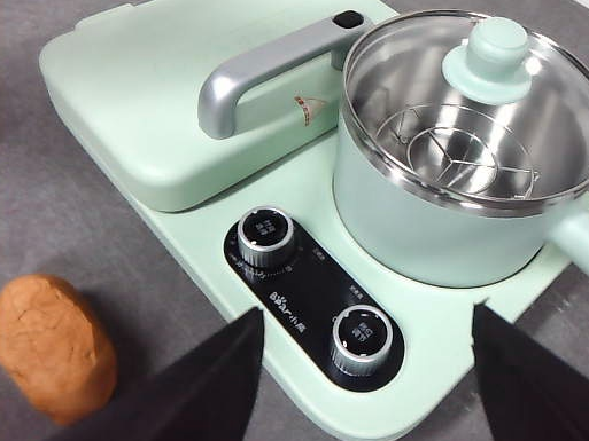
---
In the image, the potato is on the left.
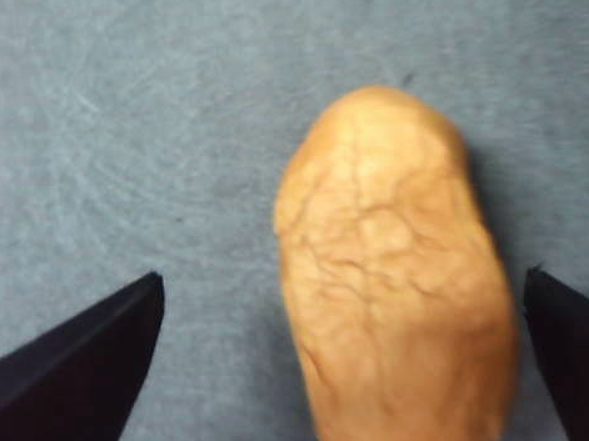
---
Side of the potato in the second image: right.
